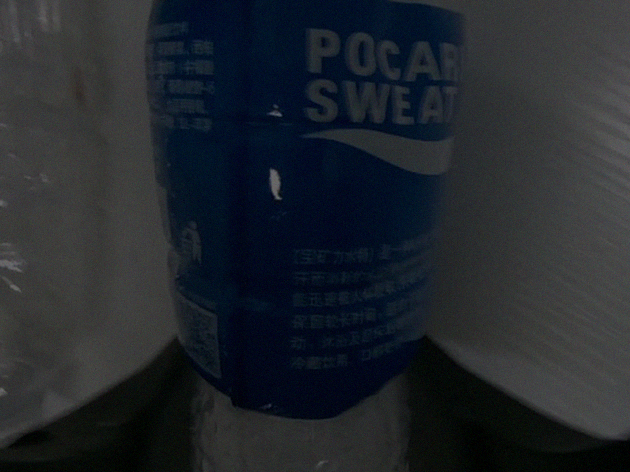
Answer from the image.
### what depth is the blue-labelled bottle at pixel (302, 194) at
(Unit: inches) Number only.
3.5

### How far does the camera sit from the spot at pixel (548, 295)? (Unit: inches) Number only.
5.5

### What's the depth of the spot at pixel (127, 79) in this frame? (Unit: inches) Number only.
6.3

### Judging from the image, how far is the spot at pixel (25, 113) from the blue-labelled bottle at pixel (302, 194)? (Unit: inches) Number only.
5.2

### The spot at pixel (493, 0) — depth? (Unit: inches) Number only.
4.9

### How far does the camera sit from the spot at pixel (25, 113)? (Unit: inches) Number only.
6.9

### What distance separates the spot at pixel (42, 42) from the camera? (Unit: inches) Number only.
6.4

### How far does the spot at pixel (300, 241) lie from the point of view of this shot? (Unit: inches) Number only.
3.6

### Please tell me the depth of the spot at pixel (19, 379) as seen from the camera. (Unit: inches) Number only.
8.0

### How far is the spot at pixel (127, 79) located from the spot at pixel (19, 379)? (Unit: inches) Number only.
4.9

